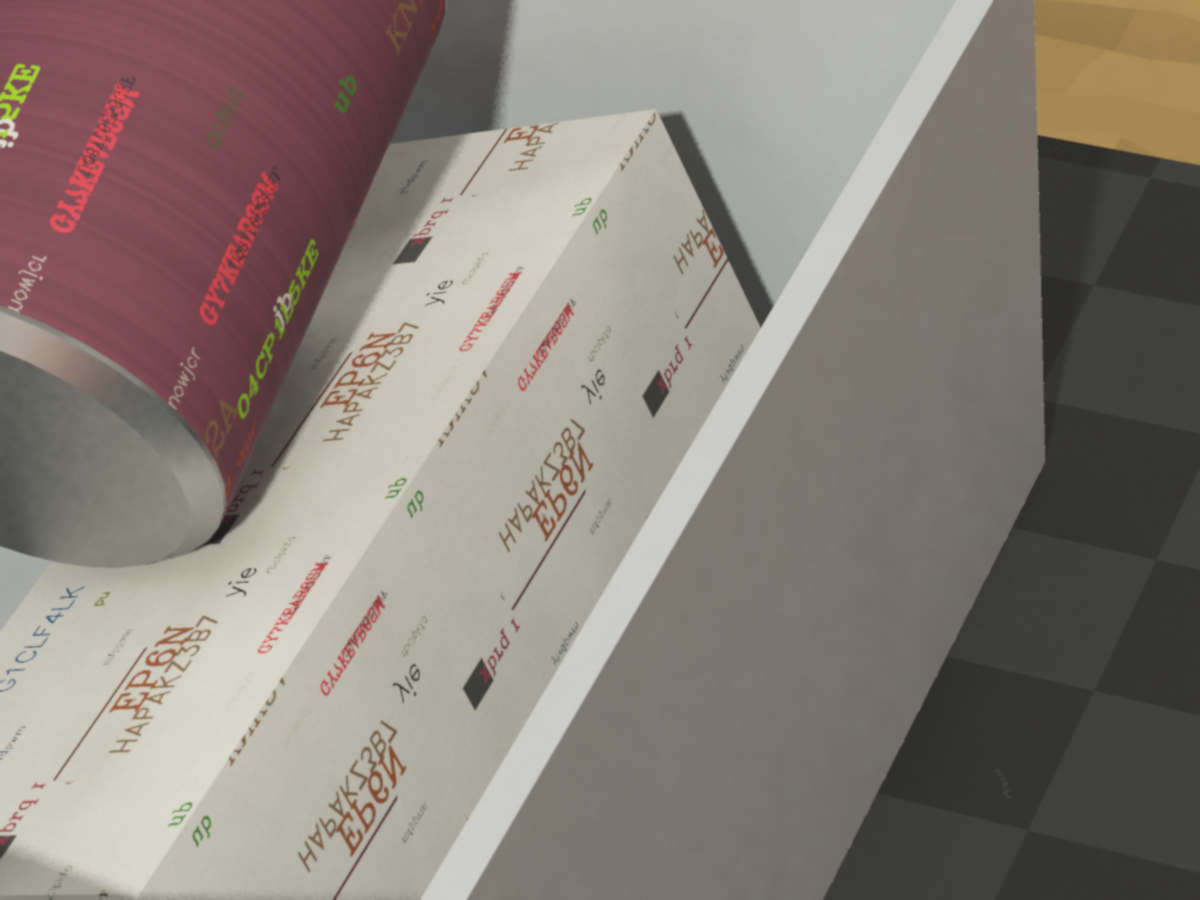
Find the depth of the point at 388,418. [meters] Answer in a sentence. From the look of it, the point at 388,418 is 0.703 metres from the camera.
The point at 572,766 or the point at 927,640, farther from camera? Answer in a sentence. Between the point at 572,766 and the point at 927,640, the more distant from the lens is the point at 927,640.
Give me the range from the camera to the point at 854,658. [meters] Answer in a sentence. The point at 854,658 is at a depth of 0.719 metres.
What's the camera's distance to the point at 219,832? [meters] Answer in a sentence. The photo places the point at 219,832 at a depth of 0.638 metres.
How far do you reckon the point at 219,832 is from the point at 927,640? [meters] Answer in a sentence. Taking depth into account, the point at 219,832 and the point at 927,640 are 0.167 metres apart.
